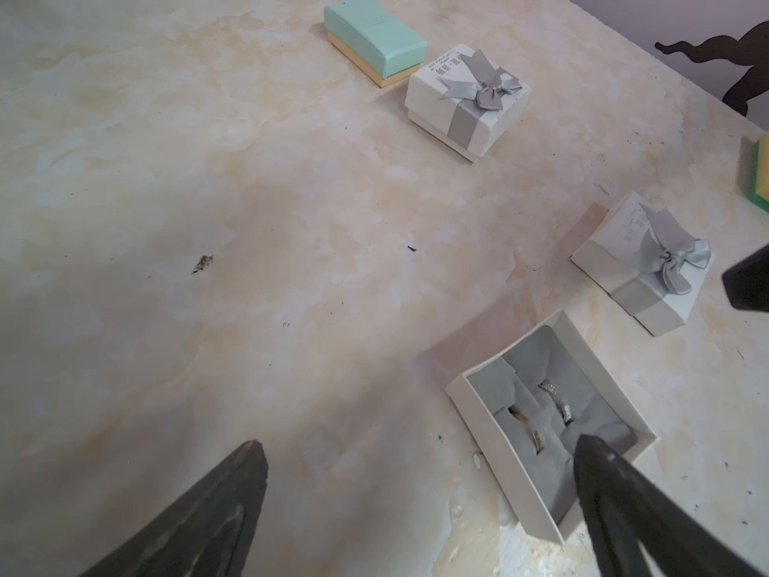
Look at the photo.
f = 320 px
In this wrist-cam shot, is the open white box located at (x=501, y=445) on the left or the right side of the fingers?
Answer: Right!
The mint box located at (x=376, y=39) sits on which side of the fingers, left or right?
Answer: The mint box located at (x=376, y=39)? left.
State the lateral offset of the white bow box located at (x=646, y=269) with respect to the gripper tips.
Answer: Roughly 151 mm right.
gripper pushed 90 mm where it points... still short of the white bow box located at (x=646, y=269)?
Answer: Yes
How far forward, along the gripper's axis, is the mint box located at (x=376, y=39) from the tips of the jaws?
Answer: 261 mm in the pointing direction.
How much further along its pointing direction must the tool tip go to reach the level of the open white box located at (x=501, y=445)?
Answer: Close to 40 mm.
